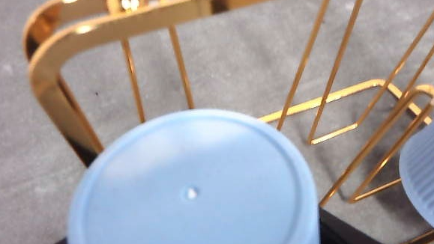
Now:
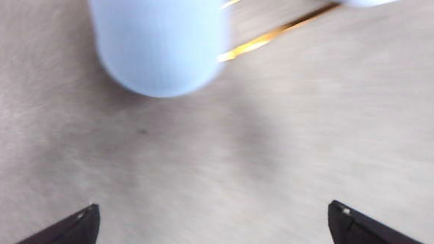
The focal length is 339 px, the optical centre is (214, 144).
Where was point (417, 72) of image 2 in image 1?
out of view
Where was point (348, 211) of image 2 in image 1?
on the gripper
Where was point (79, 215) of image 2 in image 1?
on the gripper
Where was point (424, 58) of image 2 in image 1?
out of view
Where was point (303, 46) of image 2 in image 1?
out of view
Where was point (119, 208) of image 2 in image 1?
out of view
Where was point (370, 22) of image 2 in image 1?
out of view
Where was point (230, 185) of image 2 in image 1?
out of view
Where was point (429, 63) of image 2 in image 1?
out of view
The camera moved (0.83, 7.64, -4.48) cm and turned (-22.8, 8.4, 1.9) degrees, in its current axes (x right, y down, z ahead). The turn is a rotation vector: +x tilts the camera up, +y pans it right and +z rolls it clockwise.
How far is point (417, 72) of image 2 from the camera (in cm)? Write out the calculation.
Same point in image 1: out of view, so can't triangulate
Depth by eye ~ 29.4 cm
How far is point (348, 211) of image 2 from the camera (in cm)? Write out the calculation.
Same point in image 1: it moves with the camera, so can't triangulate
Depth by eye ~ 11.9 cm
